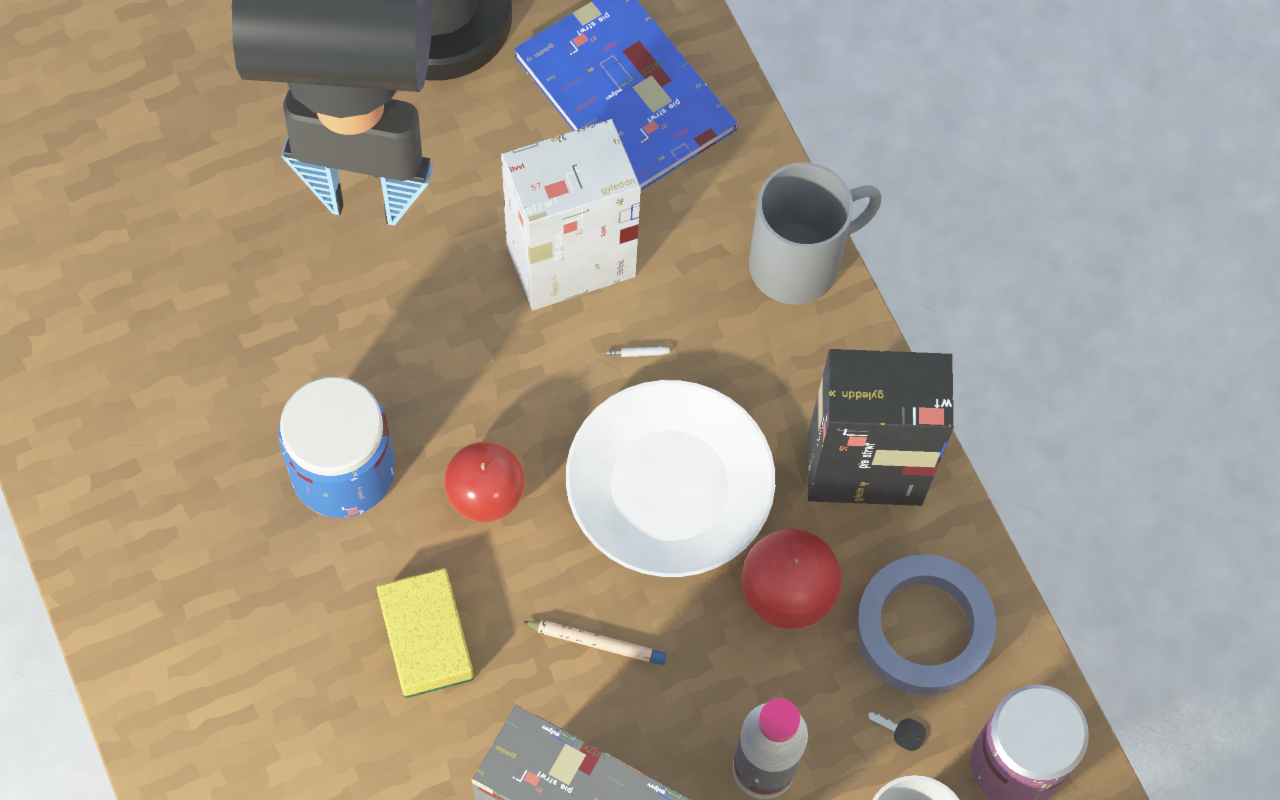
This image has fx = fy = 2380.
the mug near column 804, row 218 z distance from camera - 2.06 m
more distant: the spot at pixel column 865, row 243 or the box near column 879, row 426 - the spot at pixel column 865, row 243
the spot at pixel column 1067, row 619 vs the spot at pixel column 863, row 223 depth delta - 0.62 m
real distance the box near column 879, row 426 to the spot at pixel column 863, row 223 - 0.28 m
